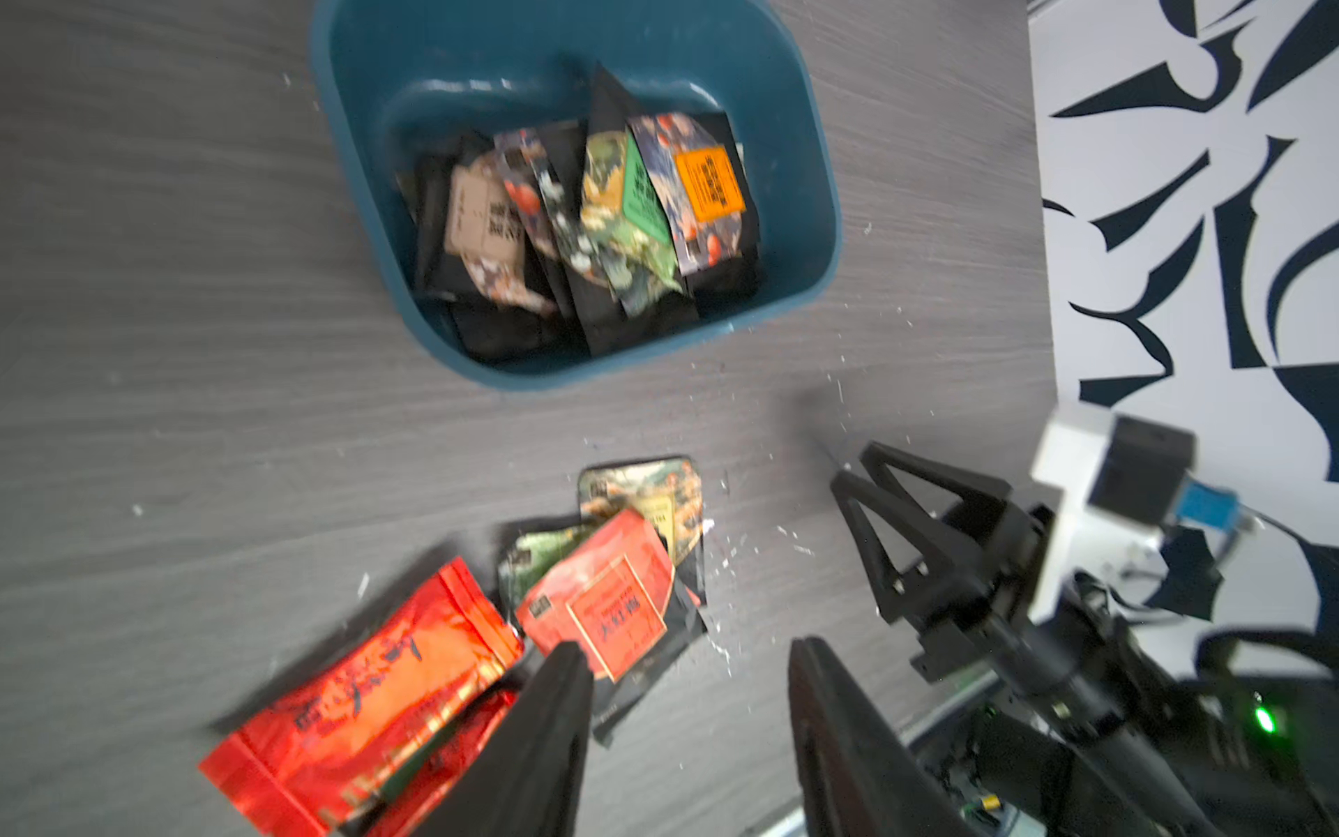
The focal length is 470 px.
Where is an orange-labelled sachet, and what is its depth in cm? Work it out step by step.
Position in the image: (309, 759)
Endpoints: (333, 666), (406, 760)
Apparent size = sqrt((406 - 333)^2 + (760 - 666)^2) = 119 px
True size ≈ 4.9 cm
Distance from the camera = focal length * true size / apparent size = 470 * 4.9 / 119 = 19.4 cm
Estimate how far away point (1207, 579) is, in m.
0.534
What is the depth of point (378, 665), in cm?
19.6
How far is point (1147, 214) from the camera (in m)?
0.544
